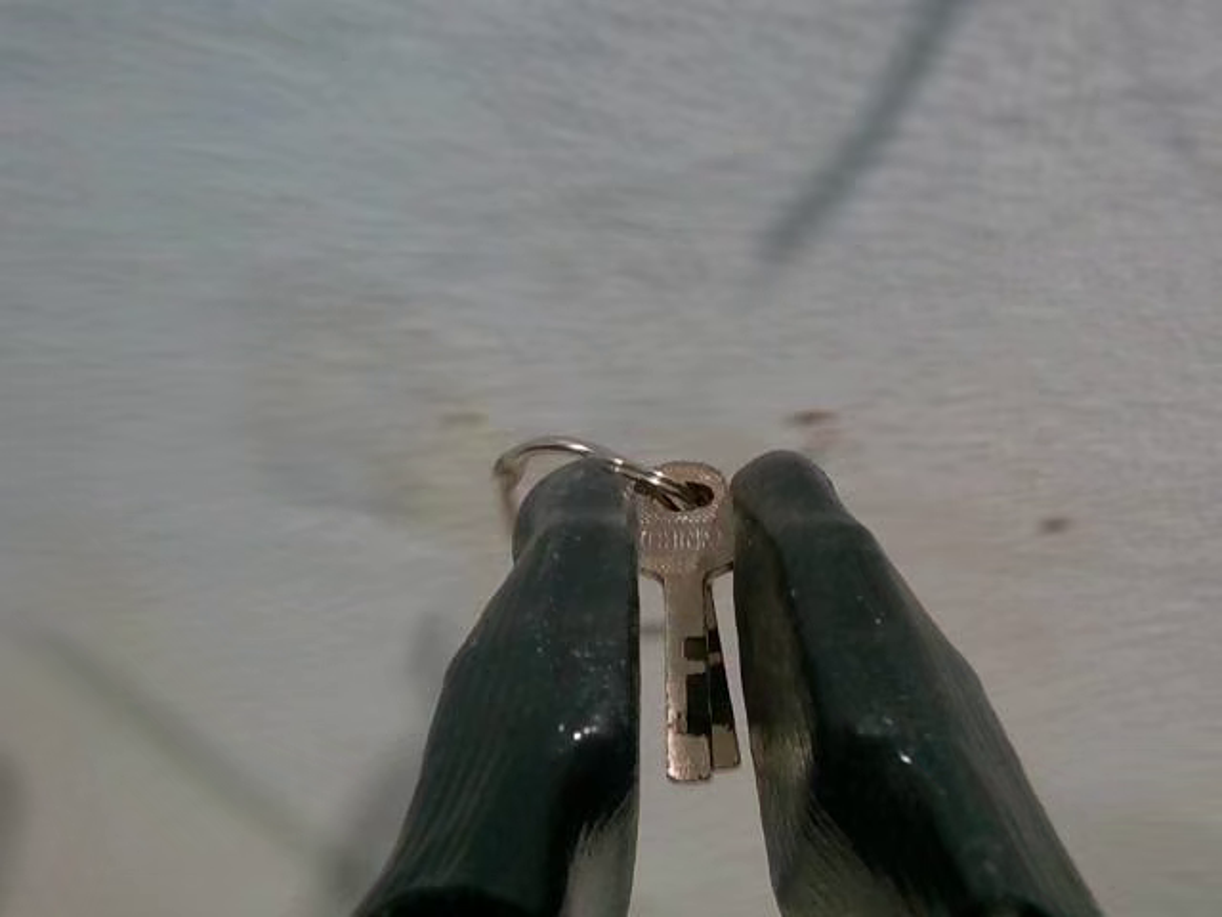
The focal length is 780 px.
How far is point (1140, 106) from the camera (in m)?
0.103
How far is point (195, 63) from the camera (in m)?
0.115
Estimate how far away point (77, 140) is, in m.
0.124
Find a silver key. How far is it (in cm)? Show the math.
Pixel: (684, 545)
Endpoints: (682, 462), (693, 779)
Span in the image = sqrt((693 - 682)^2 + (779 - 462)^2) = 317 px
True span ≈ 4.7 cm
Depth = focal length * true span / span in the image = 780 * 4.7 / 317 = 11.6 cm
